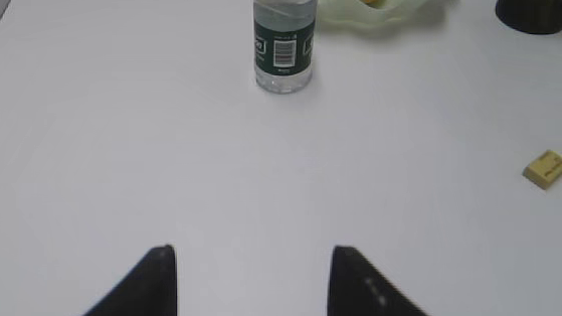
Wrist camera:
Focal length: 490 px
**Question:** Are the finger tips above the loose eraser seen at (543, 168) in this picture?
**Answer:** no

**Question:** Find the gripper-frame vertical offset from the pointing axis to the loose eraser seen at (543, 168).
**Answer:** down 0.092 meters

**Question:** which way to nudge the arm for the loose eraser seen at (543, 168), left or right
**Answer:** right

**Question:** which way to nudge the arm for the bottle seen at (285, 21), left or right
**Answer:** right

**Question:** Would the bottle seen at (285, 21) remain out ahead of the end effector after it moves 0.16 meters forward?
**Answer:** yes

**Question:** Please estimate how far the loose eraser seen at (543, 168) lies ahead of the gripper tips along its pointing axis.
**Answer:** about 0.282 meters

